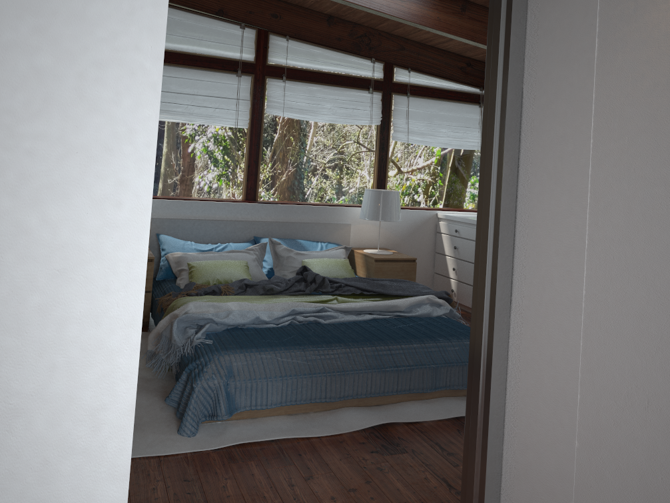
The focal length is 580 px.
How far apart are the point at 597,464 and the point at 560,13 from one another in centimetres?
99

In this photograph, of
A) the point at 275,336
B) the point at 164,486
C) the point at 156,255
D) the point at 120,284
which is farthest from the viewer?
the point at 156,255

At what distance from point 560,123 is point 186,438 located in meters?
2.21

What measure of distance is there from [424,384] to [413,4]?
280cm

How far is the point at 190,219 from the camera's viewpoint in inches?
201

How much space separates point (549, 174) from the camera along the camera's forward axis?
4.50ft

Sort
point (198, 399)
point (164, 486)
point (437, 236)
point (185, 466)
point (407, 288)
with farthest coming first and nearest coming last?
point (437, 236) > point (407, 288) > point (198, 399) > point (185, 466) > point (164, 486)

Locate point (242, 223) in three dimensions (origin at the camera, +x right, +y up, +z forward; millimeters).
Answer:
(-839, 254, 5291)

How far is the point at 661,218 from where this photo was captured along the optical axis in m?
1.11

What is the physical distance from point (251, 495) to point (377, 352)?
3.82 ft

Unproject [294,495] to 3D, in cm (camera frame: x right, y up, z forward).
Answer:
(-16, -92, 246)

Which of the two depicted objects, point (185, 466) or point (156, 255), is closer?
point (185, 466)

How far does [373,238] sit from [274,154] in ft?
4.30

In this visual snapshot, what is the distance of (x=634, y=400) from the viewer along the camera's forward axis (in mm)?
1198

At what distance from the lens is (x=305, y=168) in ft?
18.5

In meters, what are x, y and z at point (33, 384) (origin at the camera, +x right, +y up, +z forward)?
(-0.27, -0.12, 0.55)

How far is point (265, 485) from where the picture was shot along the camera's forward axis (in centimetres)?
251

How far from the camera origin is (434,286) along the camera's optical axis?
6.20m

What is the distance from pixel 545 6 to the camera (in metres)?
1.35

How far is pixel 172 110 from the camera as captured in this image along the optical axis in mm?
5006

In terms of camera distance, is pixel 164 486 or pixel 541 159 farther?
pixel 164 486

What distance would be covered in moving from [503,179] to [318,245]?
4035 mm
